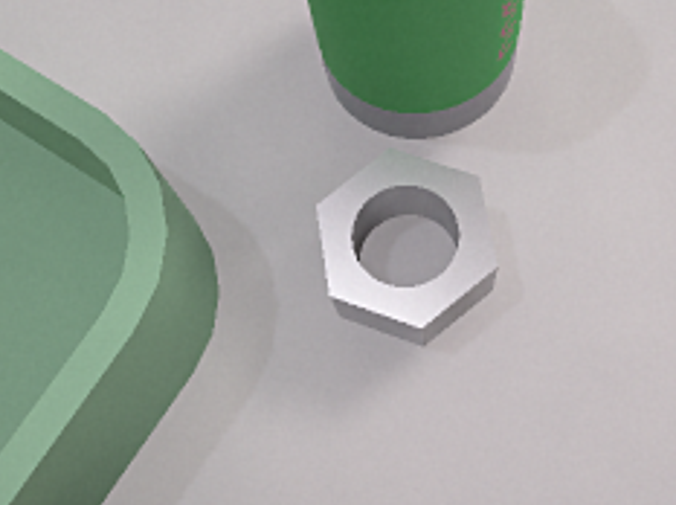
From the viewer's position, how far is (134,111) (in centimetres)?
25.6

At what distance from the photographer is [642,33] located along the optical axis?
0.246 metres

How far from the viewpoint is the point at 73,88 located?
26.0 centimetres

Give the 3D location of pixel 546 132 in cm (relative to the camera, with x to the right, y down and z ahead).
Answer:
(5.4, -3.1, 24.1)

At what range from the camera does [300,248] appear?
0.239 meters

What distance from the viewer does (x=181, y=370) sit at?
0.223 meters

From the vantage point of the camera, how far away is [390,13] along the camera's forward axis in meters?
0.188

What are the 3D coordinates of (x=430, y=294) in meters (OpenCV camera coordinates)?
(0.021, 0.010, 0.210)

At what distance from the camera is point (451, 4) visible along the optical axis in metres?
0.187

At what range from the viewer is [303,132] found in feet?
0.815
